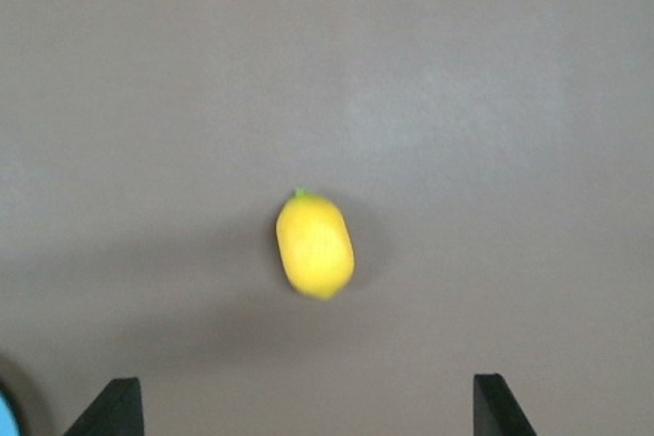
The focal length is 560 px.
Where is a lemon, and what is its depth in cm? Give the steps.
Pixel: (314, 244)
Edges: (300, 189), (328, 299)
Span in pixels = sqrt((328 - 300)^2 + (299 - 189)^2) = 114 px
Actual span: about 9.2 cm
Depth = focal length * actual span / span in pixels = 560 * 9.2 / 114 = 45.2 cm
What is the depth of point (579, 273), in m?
0.508
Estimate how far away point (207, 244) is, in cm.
50.0
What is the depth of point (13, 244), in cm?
49.5
